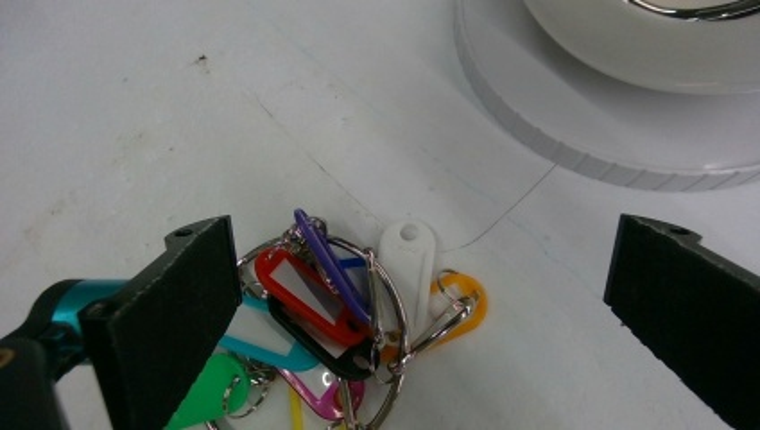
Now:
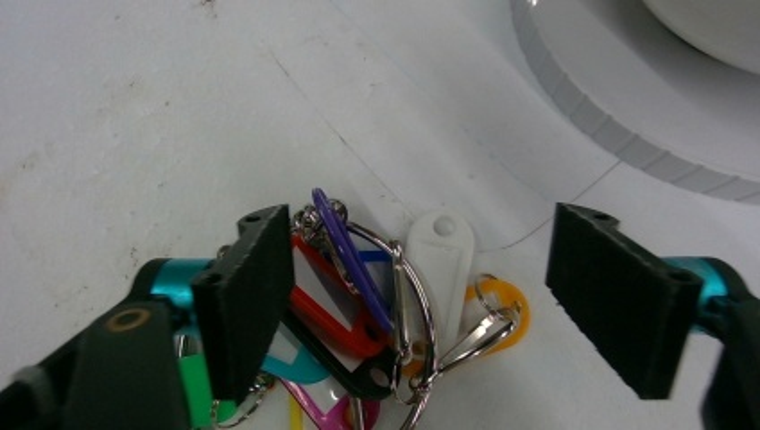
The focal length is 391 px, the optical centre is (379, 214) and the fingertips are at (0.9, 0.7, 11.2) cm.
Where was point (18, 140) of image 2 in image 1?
[47, 191]
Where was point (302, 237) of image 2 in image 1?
[289, 251]
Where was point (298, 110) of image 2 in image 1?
[282, 145]
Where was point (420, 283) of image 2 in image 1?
[391, 282]
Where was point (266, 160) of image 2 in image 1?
[258, 189]
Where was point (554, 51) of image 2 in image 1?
[489, 78]
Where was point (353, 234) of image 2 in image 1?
[334, 245]
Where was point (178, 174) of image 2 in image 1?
[184, 208]
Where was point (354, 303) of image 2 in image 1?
[336, 302]
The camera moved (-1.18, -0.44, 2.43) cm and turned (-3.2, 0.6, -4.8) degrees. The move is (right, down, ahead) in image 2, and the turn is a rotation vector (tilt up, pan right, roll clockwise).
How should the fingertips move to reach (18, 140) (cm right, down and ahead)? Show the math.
In image 1: (47, 191)
Lens distortion: small, but the point shifts too little to triangulate reliably
Estimated depth ≈ 16.4 cm
Right of the camera ≈ -15.3 cm
Down from the camera ≈ -3.1 cm
From the fingertips = (right, down, depth) - fingertips = (-15.3, -3.1, 16.4) - (0.9, 0.7, 11.2) = (-16.2, -3.8, 5.2) cm
Between the fingers? no
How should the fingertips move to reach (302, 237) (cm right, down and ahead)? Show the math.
In image 1: (289, 251)
Lens distortion: small
Corrected for the turn = (289, 251) rotated by (3.2, -0.6, 4.8) degrees = (283, 221)
Disparity in x = 283 - 302 = -19 px
Pixels from centre = 283 - 379 = -96 px
Depth = (focal length * move right - pixels from centre * move ahead) / disparity = (391 * (-1.18) - (-96) * 2.43) / (-19) = (-461.38 - (-233.28)) / (-19) = -228.1 / (-19) = 12.0 cm
Right of the camera = (x - centre x) * depth / focal length = (302 - 379) * 12.0 / 391 = -2.4 cm
Down from the camera = (y - centre y) * depth / focal length = (237 - 214) * 12.0 / 391 = 0.7 cm
From the fingertips = (right, down, depth) - fingertips = (-2.4, 0.7, 12.0) - (0.9, 0.7, 11.2) = (-3.3, 0.0, 0.8) cm
Between the fingers? maybe
